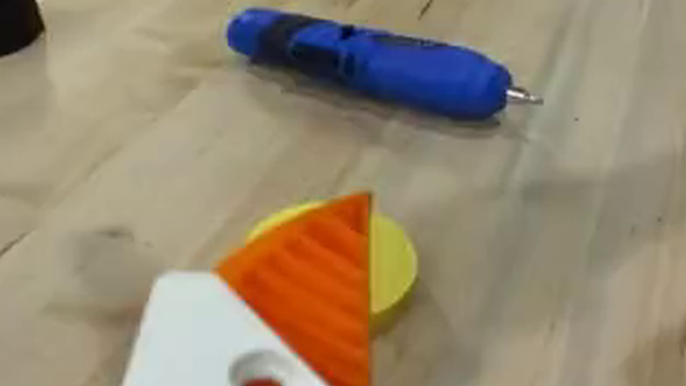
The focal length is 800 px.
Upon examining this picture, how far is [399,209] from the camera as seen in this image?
46.2cm

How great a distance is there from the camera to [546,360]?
1.229ft

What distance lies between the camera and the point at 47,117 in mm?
526

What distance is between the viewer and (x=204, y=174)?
48.3cm

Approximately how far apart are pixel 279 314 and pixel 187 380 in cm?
2.8

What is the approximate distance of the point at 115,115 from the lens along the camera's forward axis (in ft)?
1.743

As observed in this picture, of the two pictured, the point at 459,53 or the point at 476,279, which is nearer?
the point at 476,279

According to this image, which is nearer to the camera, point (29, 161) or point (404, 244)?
point (404, 244)

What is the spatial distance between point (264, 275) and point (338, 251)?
1.7cm

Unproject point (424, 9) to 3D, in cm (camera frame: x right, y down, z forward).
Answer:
(7.1, -15.9, 68.7)

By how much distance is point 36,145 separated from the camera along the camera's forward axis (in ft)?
1.639

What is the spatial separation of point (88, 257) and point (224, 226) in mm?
73

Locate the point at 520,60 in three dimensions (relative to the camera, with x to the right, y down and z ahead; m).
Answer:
(0.139, -0.104, 0.618)

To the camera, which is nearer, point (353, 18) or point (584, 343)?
point (584, 343)

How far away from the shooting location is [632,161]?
0.511 meters

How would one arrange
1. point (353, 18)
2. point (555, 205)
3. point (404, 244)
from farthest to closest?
point (353, 18) → point (555, 205) → point (404, 244)

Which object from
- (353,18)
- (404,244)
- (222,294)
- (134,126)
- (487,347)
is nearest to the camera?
(222,294)

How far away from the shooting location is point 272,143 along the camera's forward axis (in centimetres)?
51.2

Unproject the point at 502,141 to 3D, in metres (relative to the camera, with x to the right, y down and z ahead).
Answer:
(0.106, -0.034, 0.524)

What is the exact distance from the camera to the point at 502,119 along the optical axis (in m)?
0.545

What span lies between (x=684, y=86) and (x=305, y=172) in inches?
12.06

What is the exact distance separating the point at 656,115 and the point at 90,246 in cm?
38.8

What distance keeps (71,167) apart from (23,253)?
0.077 m
